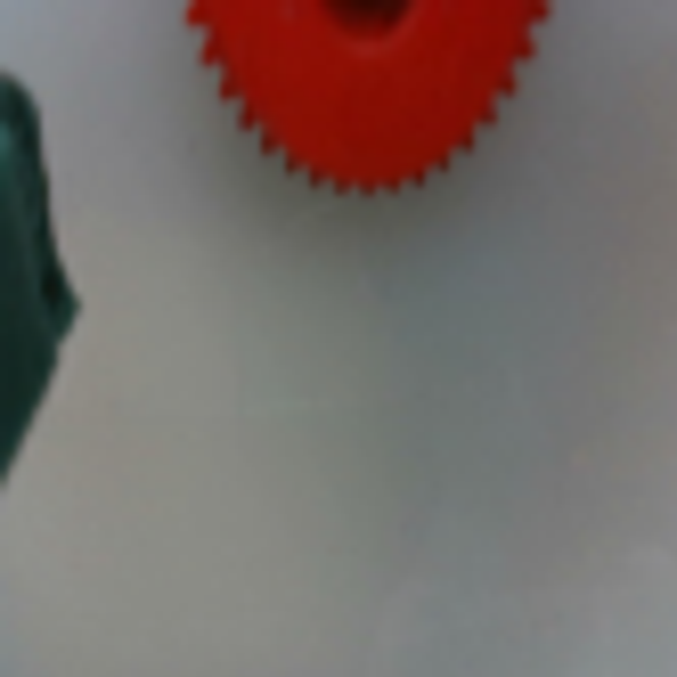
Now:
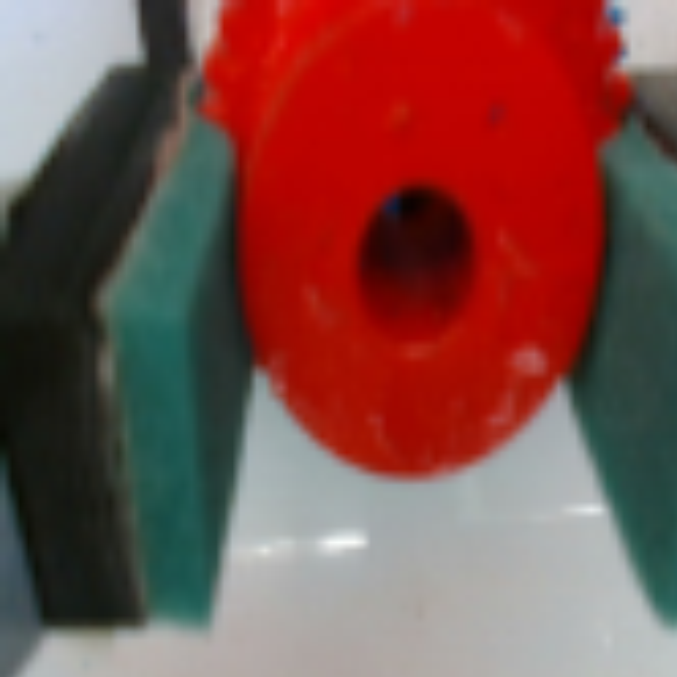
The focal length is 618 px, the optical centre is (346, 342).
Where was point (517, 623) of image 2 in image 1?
out of view
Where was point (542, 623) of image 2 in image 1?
out of view
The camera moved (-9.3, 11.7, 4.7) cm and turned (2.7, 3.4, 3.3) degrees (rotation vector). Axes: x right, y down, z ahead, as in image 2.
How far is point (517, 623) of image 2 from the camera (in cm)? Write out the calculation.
Match in image 1: out of view, so can't triangulate
Estimated depth ≈ 33.6 cm
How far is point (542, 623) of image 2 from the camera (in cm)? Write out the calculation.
Match in image 1: out of view, so can't triangulate
Estimated depth ≈ 33.6 cm
